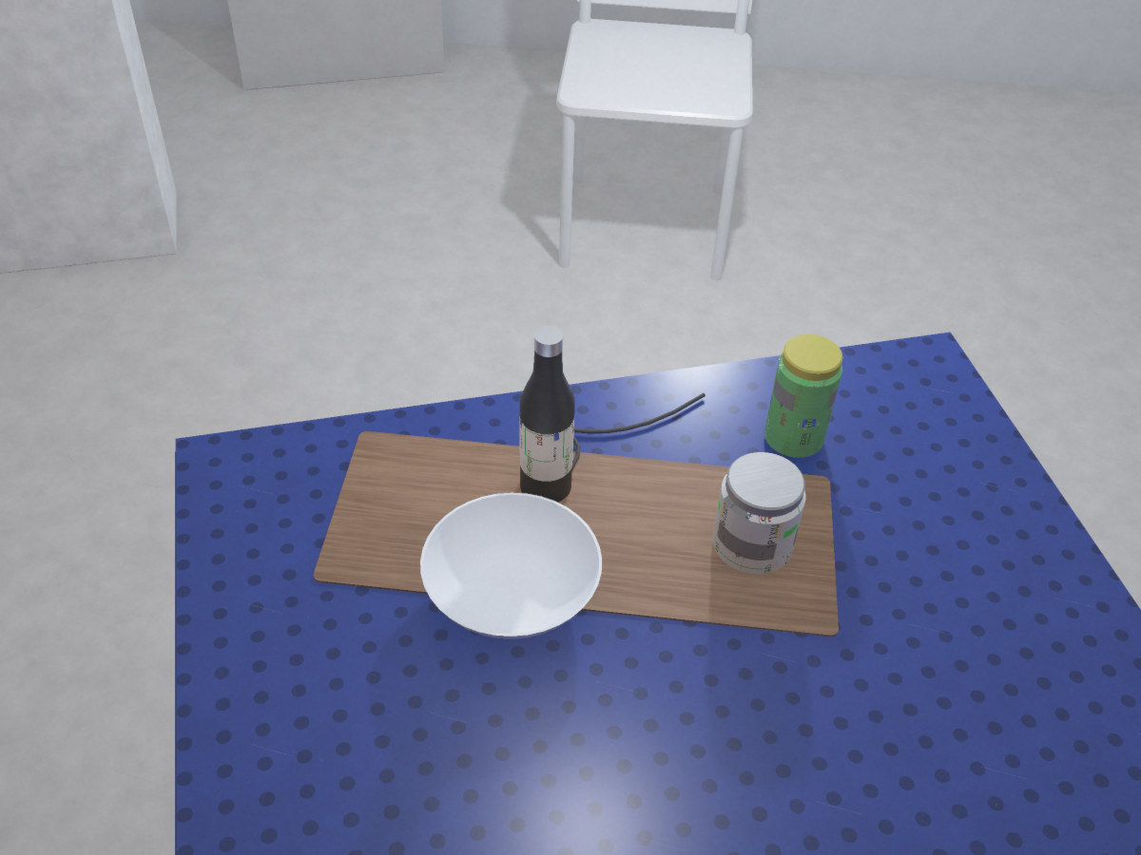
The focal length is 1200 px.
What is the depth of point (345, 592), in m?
1.284
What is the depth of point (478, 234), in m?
3.085
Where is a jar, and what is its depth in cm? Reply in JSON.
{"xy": [759, 513], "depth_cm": 124.1}
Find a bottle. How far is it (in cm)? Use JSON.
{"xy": [547, 421], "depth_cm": 127.9}
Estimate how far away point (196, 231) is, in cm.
306.1
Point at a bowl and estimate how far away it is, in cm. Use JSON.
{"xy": [511, 565], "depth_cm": 130.7}
